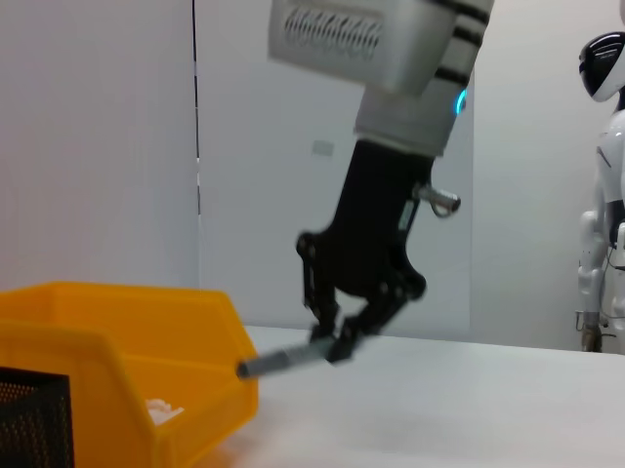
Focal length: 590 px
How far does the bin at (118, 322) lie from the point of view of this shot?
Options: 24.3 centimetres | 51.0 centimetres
51.0 centimetres
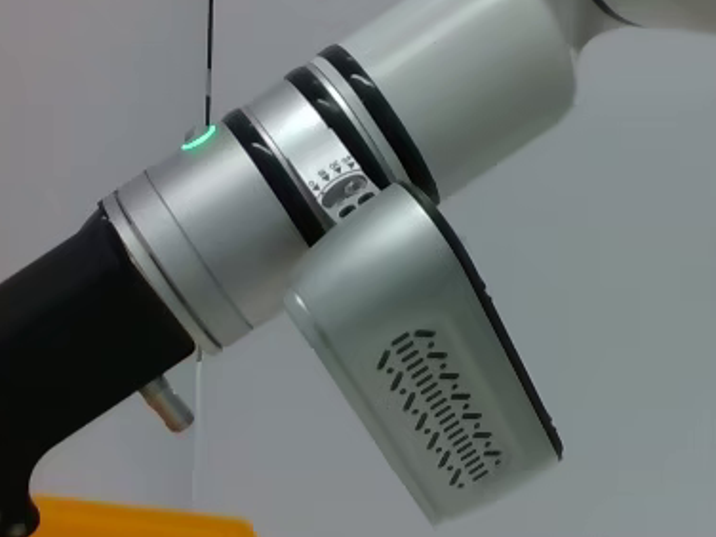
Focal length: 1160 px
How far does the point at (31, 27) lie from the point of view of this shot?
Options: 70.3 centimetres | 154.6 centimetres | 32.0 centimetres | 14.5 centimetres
70.3 centimetres
